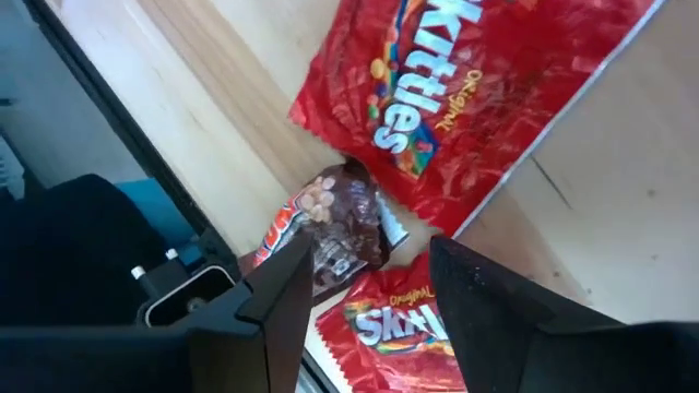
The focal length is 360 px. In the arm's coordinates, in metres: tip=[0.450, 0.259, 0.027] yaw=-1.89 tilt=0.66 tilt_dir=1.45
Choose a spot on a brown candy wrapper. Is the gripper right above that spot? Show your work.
Brown candy wrapper: pixel (331, 211)
Spot straight below the gripper: (406, 232)
Error right in the picture ≈ -0.021 m
Error up in the picture ≈ 0.008 m
Picture right, in the arm's axes = (cos(yaw), sin(yaw)) = (cos(-1.89), sin(-1.89)) = (-0.314, -0.949)
Picture up, in the arm's axes = (-sin(yaw), cos(yaw)) = (0.949, -0.314)
Move = error right × picture right + error up × picture up = -0.021 × (-0.314, -0.949) + 0.008 × (0.949, -0.314) = (0.014, 0.017) m
Target = tip + move = (0.450, 0.259) + (0.014, 0.017) = (0.464, 0.276) m
Distance to move = √(0.014² + 0.017²) = 0.022 m
Lined up (within 0.02 m)? 0.022 ≥ 0.02, so no
